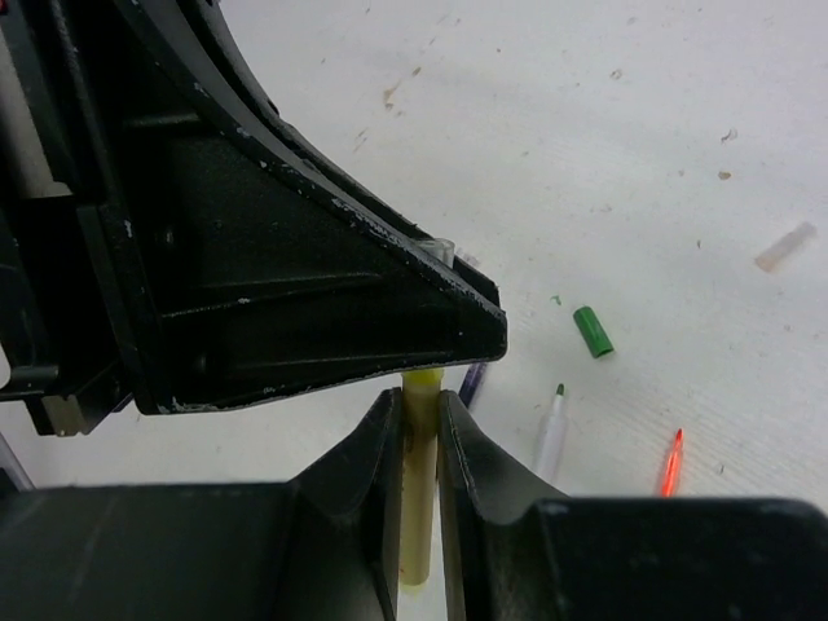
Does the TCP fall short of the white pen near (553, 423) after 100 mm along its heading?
no
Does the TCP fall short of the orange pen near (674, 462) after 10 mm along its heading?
yes
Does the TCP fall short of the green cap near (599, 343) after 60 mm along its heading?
yes
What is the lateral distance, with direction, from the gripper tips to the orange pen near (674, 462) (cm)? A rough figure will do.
right by 14 cm
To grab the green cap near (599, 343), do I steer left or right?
right
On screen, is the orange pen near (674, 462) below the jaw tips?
yes
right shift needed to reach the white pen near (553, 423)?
yes
